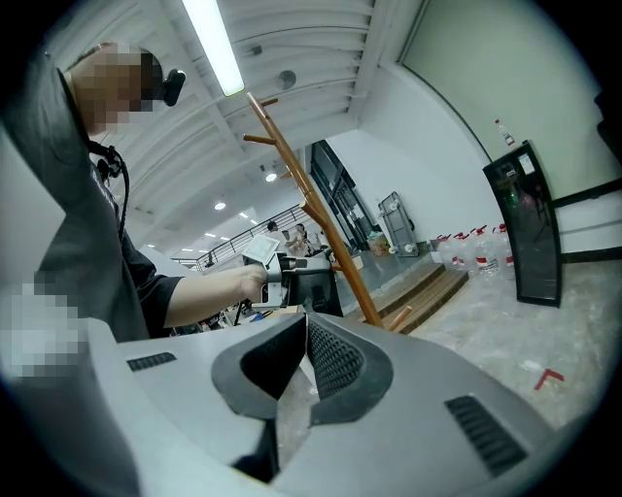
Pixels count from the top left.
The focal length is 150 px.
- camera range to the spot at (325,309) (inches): 12.3
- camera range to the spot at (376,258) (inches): 130.4
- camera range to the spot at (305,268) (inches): 12.6
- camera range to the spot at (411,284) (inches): 61.7
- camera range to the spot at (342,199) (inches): 197.1
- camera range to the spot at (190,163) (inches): 59.7
